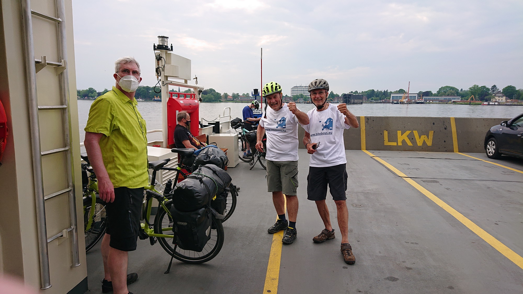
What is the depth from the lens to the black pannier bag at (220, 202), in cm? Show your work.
Opposite edges: (225, 191), (222, 214)
True size parallel to the image plane ≈ 24.5 cm
Size in pixels = √((225 − 222)² + (214 − 191)²) = 23 px
Focal length ≈ 320 px
Depth = focal length × true size ÷ size in pixels = 320 × 24.5 ÷ 23 = 340.9 cm
